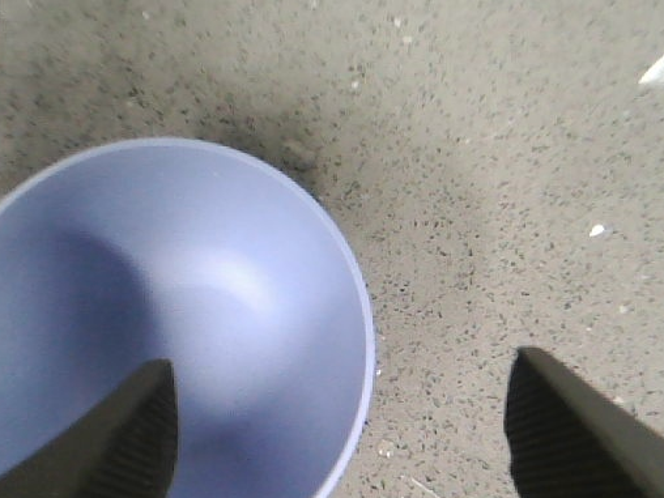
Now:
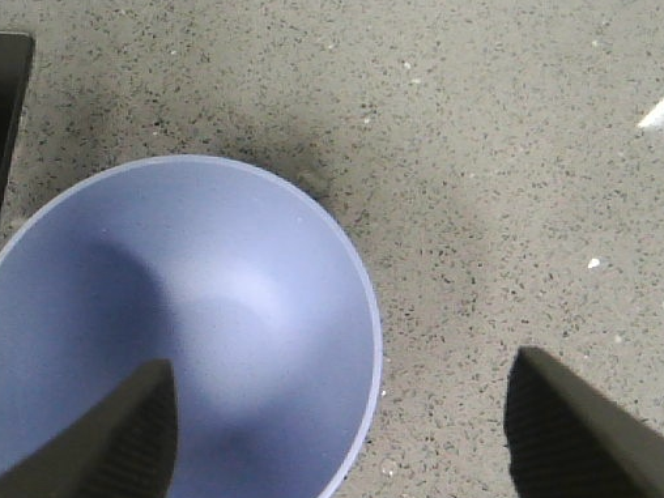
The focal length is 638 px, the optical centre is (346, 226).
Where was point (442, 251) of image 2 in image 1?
[437, 222]
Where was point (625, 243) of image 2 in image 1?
[630, 208]
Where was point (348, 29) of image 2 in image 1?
out of view
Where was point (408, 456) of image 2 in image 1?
[406, 436]
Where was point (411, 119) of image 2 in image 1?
[402, 82]
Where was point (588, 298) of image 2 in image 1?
[591, 267]
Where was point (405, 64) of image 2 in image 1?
[395, 22]
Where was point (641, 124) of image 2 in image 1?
[646, 80]
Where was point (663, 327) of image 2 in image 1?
out of view
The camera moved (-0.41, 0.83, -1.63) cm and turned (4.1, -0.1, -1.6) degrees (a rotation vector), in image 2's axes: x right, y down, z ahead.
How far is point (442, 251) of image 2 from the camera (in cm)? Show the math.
Match in image 1: (437, 222)
Lens distortion: small
With the camera's turn undone = (437, 222) rotated by (-4.1, 0.1, 1.6) degrees = (438, 270)
Disparity in y = 270 - 251 = 19 px
Pixels from centre = 270 - 226 = 44 px
Depth = (focal length · move down - pixels from centre · move ahead) / disparity = (638 · 0.83 - 44 · (-1.63)) / 19 = (529.54 - (-71.72)) / 19 = 601.26 / 19 = 31.6 cm
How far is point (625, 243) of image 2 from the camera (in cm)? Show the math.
Match in image 1: (630, 208)
Lens distortion: small
With the camera's turn undone = (630, 208) rotated by (-4.1, 0.1, 1.6) degrees = (631, 262)
Disparity in y = 262 - 243 = 19 px
Pixels from centre = 262 - 226 = 36 px
Depth = (focal length · move down - pixels from centre · move ahead) / disparity = (638 · 0.83 - 36 · (-1.63)) / 19 = (529.54 - (-58.68)) / 19 = 588.22 / 19 = 31.0 cm
